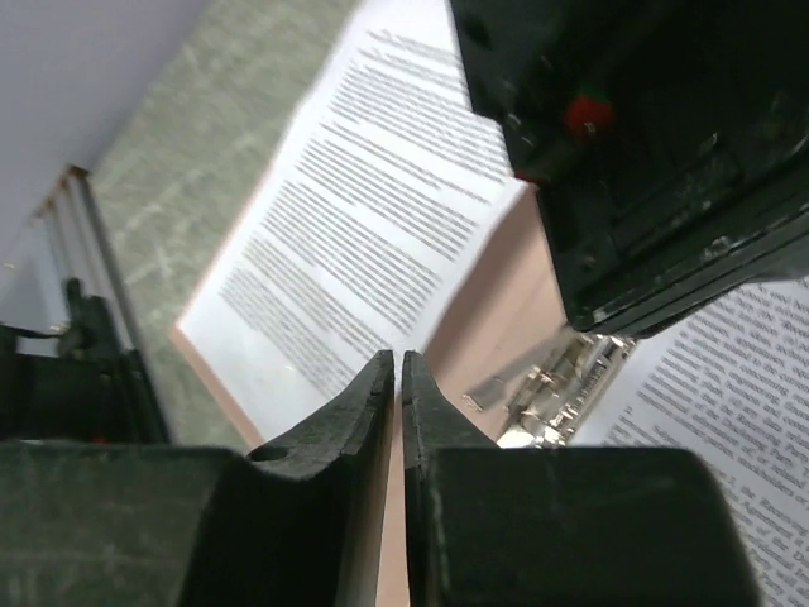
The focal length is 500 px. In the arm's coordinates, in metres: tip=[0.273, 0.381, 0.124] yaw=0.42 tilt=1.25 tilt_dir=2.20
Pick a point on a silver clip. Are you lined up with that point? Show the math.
Silver clip: at (563, 386)
Going straight down, the gripper lands at: (519, 399)
Error right in the picture ≈ 0.020 m
Error up in the picture ≈ 0.004 m
Picture right, in the arm's axes = (cos(yaw), sin(yaw)) = (cos(0.42), sin(0.42)) = (0.913, 0.408)
Picture up, in the arm's axes = (-sin(yaw), cos(yaw)) = (-0.408, 0.913)
Move = error right · picture right + error up · picture up = 0.020 · (0.913, 0.408) + 0.004 · (-0.408, 0.913) = (0.017, 0.012) m
Target = tip + move = (0.273, 0.381) + (0.017, 0.012) = (0.290, 0.393) m
Distance to move = √(0.017² + 0.012²) = 0.021 m
Lined up (within 0.02 m)? 0.021 ≥ 0.02, so no
